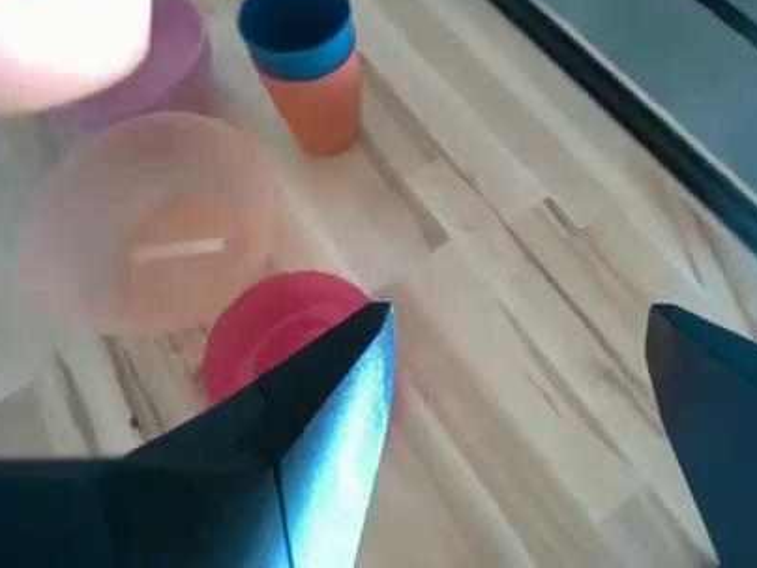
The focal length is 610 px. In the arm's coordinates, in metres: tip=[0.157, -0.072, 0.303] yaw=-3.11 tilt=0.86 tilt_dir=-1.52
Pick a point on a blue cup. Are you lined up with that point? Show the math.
Blue cup: pixel (298, 23)
Where the gripper would land, going straight down: (498, 499)
Error right in the image ~ -0.143 m
Error up in the image ~ 0.319 m
Image right, in the arm's axes = (cos(yaw), sin(yaw)) = (cos(-3.11), sin(-3.11)) = (-1.000, -0.032)
Image up, in the arm's axes = (-sin(yaw), cos(yaw)) = (0.032, -1.000)
Move = error right * image right + error up * image up = -0.143 * (-1.000, -0.032) + 0.319 * (0.032, -1.000) = (0.153, -0.314) m
Goal = tip + move = (0.157, -0.072) + (0.153, -0.314) = (0.310, -0.386) m
Length of the move = sqrt(0.153**2 + (-0.314)**2) = 0.349 m
Lined up (within 0.02 m)? 0.349 >= 0.02, so no
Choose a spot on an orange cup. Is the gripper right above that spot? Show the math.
Orange cup: pixel (321, 107)
Where the gripper would land, going straight down: (498, 499)
Error right in the image ~ -0.127 m
Error up in the image ~ 0.263 m
Image right, in the arm's axes = (cos(yaw), sin(yaw)) = (cos(-3.11), sin(-3.11)) = (-1.000, -0.032)
Image up, in the arm's axes = (-sin(yaw), cos(yaw)) = (0.032, -1.000)
Move = error right * image right + error up * image up = -0.127 * (-1.000, -0.032) + 0.263 * (0.032, -1.000) = (0.135, -0.259) m
Goal = tip + move = (0.157, -0.072) + (0.135, -0.259) = (0.292, -0.331) m
Length of the move = sqrt(0.135**2 + (-0.259)**2) = 0.292 m
Lined up (within 0.02 m)? 0.292 >= 0.02, so no
